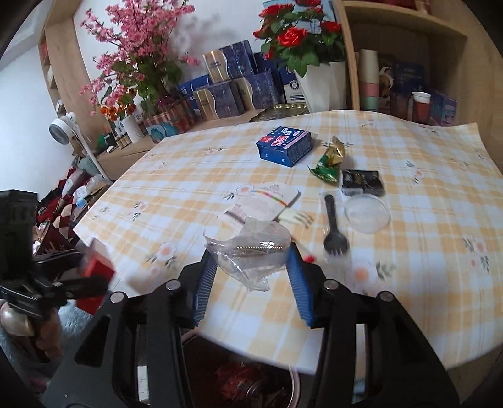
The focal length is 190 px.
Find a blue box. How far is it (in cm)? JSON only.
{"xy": [284, 145], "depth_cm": 34.1}
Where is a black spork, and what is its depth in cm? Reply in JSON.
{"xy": [334, 228], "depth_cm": 22.6}
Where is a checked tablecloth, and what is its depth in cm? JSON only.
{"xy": [408, 282], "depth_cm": 14.5}
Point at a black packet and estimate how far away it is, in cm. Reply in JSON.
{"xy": [361, 182], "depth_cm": 25.3}
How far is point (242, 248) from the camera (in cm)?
10.9
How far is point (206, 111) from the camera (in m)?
0.858
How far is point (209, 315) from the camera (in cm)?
18.6
